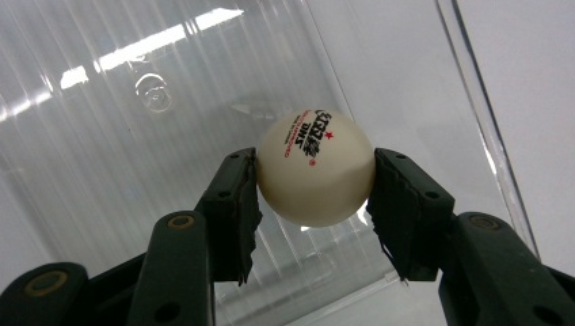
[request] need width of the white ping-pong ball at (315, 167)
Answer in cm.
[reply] My estimate is 3.8cm.
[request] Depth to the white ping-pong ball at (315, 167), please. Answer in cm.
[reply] Looks like 8.9cm.
